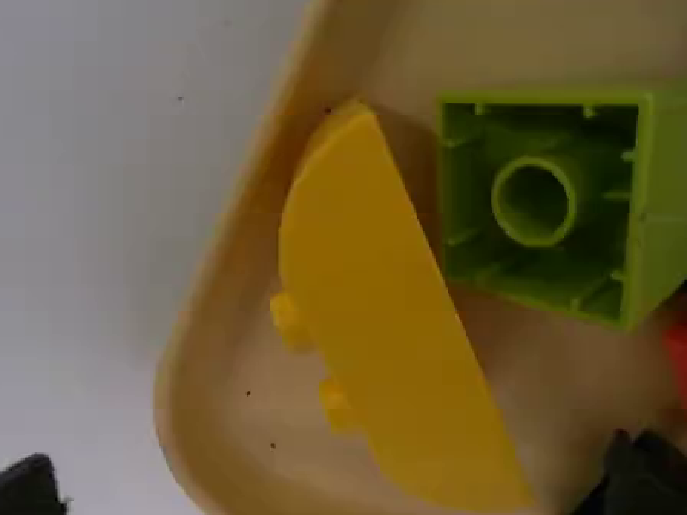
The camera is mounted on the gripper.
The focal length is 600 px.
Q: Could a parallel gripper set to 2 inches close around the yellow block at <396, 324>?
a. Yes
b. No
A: a.
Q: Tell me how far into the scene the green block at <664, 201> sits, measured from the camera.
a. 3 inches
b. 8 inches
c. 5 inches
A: a.
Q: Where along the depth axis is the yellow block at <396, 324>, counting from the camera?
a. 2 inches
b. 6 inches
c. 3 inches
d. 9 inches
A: c.
